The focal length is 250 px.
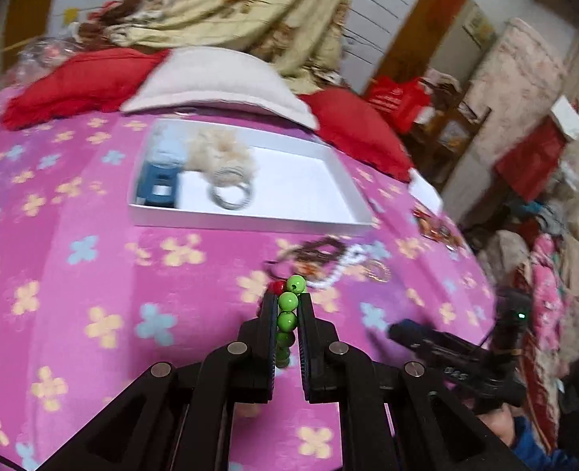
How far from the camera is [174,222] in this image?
0.253 m

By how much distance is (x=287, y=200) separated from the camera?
0.368 metres

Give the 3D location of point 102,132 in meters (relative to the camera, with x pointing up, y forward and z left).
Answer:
(0.183, 0.310, 0.322)

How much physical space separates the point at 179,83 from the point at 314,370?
516 mm

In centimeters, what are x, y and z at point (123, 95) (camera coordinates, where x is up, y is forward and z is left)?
(29.2, 36.1, 33.8)

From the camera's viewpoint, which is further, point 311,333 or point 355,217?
point 355,217

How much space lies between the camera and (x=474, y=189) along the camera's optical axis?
55.33 inches

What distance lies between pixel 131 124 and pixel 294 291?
0.433 m

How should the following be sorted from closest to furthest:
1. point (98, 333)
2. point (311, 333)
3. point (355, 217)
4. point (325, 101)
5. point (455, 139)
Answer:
1. point (311, 333)
2. point (98, 333)
3. point (355, 217)
4. point (325, 101)
5. point (455, 139)

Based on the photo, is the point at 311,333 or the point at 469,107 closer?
the point at 311,333

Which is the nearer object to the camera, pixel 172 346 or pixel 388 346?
pixel 172 346

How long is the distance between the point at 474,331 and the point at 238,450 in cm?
45.5

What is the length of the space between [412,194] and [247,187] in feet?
1.511

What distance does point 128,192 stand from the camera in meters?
0.263

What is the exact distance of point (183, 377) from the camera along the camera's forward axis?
65 mm

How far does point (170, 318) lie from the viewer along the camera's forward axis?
0.199m

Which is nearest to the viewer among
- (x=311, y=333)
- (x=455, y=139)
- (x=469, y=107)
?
(x=311, y=333)

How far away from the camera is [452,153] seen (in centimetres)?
120.1

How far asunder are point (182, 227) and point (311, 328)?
22.5 centimetres

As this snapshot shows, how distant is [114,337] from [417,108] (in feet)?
4.787

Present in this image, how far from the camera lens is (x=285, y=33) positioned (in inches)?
29.92

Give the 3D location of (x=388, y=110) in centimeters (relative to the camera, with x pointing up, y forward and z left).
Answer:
(65.9, 111.2, -52.5)

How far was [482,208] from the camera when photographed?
1479 millimetres
